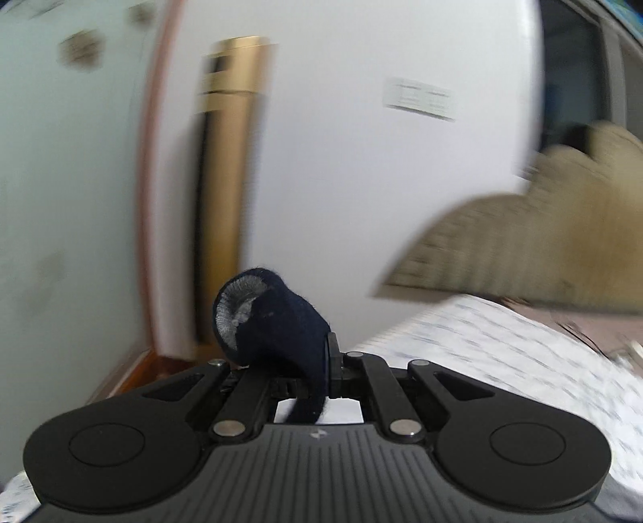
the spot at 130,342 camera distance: 84.7 cm
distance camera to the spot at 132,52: 53.9 cm
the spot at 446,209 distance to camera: 79.6 cm
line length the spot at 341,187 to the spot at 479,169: 42.2 cm
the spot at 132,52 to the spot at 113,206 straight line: 44.0 cm
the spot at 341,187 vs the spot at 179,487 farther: the spot at 341,187
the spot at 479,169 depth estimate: 76.8 cm
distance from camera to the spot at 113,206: 68.2 cm
